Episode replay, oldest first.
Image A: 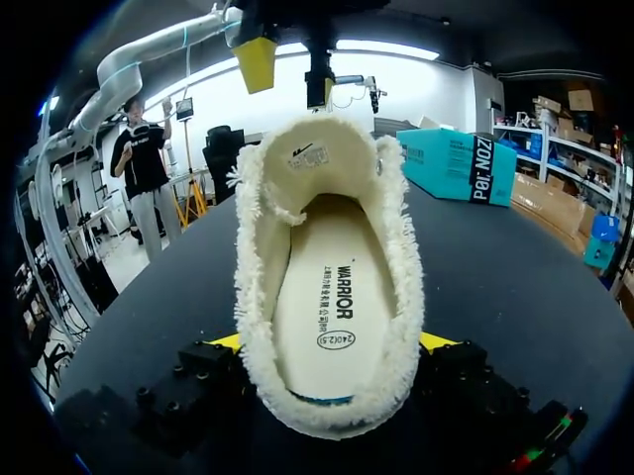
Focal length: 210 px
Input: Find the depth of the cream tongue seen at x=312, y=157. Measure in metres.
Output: 0.117
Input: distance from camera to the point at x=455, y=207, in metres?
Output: 0.335
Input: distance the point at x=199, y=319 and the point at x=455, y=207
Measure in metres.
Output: 0.415
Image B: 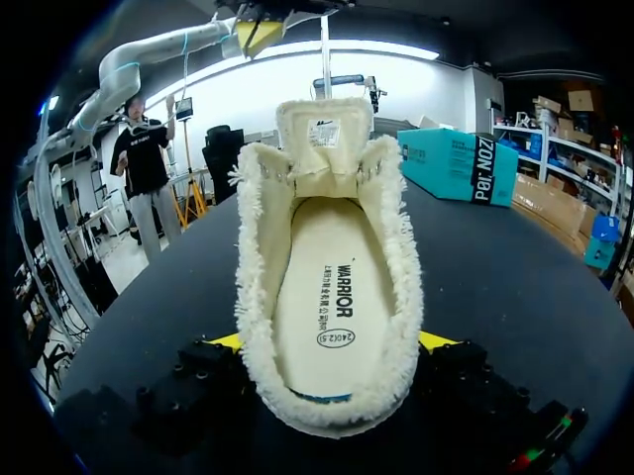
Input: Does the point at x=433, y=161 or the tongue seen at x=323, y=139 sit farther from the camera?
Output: point at x=433, y=161
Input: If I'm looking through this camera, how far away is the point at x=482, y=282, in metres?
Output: 0.153
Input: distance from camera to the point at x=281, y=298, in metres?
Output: 0.105
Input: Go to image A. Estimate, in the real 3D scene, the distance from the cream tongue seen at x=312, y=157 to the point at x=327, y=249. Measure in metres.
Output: 0.059
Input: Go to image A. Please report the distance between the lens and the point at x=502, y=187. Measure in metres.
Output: 0.337
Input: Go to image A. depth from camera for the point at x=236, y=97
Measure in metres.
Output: 2.420
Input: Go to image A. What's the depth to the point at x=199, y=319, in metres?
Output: 0.129
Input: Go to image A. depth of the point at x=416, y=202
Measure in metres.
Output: 0.350
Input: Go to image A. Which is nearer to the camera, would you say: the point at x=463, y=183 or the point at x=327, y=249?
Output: point at x=327, y=249
